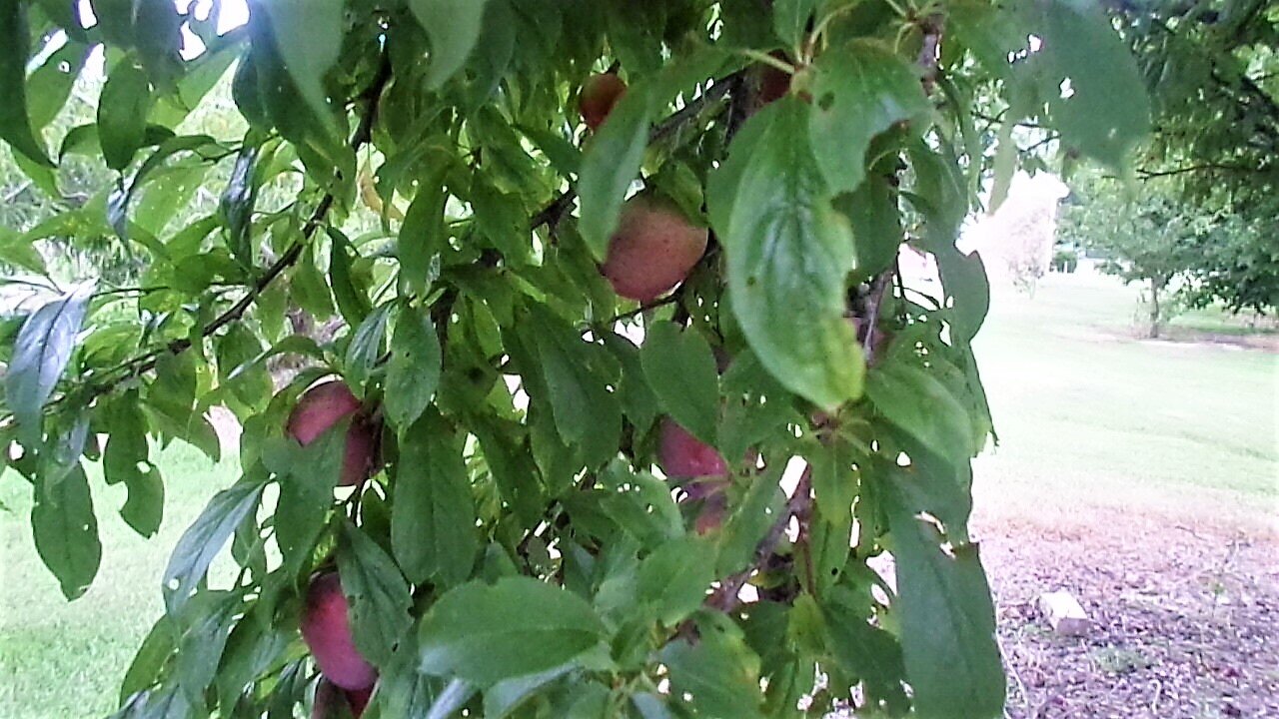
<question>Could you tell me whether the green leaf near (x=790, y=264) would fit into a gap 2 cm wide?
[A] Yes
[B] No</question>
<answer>B</answer>
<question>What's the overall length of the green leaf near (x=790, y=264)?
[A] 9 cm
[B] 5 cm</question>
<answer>A</answer>
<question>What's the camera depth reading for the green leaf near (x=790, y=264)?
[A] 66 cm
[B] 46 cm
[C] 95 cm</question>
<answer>B</answer>
